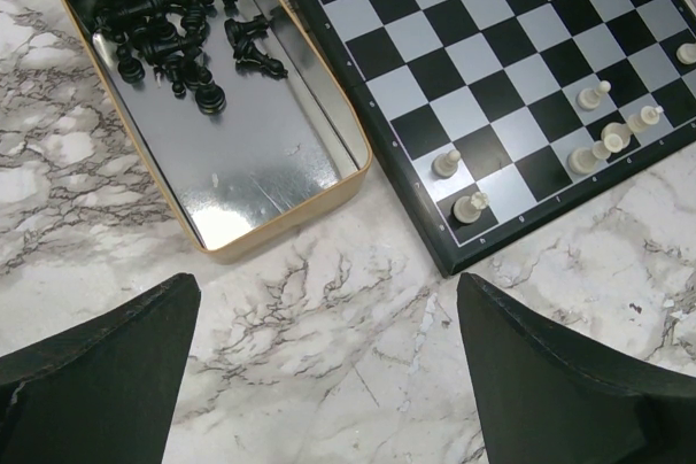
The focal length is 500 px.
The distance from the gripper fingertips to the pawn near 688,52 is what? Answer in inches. ~14.6 in
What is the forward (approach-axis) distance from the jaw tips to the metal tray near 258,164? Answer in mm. ~161 mm
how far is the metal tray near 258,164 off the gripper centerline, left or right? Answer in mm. 52 mm to the left
